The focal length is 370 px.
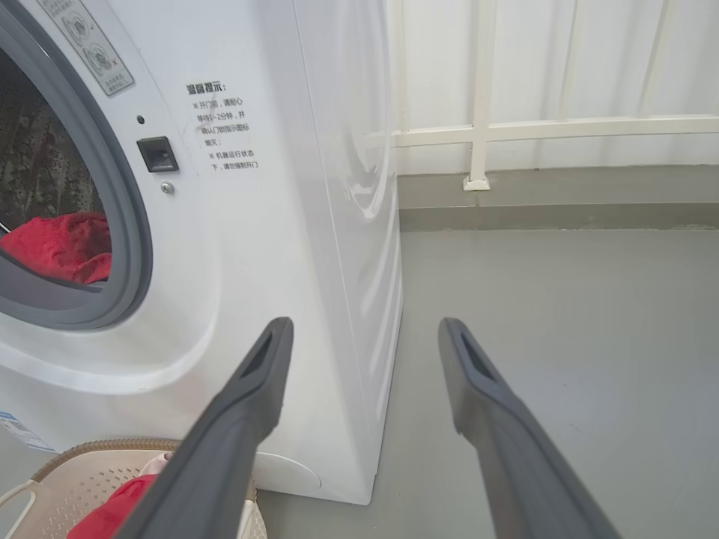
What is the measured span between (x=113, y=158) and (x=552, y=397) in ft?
2.022

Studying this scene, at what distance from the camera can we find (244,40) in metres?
0.165

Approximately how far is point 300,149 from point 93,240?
0.341 m

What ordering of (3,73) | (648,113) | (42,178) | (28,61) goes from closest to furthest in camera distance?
(28,61), (3,73), (42,178), (648,113)

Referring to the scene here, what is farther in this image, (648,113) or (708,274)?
(648,113)

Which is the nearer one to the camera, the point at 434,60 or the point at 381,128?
the point at 381,128

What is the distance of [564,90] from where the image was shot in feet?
2.858

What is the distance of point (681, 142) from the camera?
962mm

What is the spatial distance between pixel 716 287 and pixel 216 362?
3.004 feet

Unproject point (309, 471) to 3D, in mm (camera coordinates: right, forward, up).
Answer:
(-55, 397, -223)

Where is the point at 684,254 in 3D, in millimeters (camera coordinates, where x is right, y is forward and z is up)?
(720, 804, 34)

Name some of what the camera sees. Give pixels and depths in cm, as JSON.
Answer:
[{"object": "basket", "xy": [55, 478], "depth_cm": 40.9}]

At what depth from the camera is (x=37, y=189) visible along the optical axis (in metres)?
0.476

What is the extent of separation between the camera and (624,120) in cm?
86.7

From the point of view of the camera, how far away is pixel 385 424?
53.1 cm

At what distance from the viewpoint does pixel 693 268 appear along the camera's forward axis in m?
0.759

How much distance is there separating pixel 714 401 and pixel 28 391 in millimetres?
923

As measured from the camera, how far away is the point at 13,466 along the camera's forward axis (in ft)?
1.822
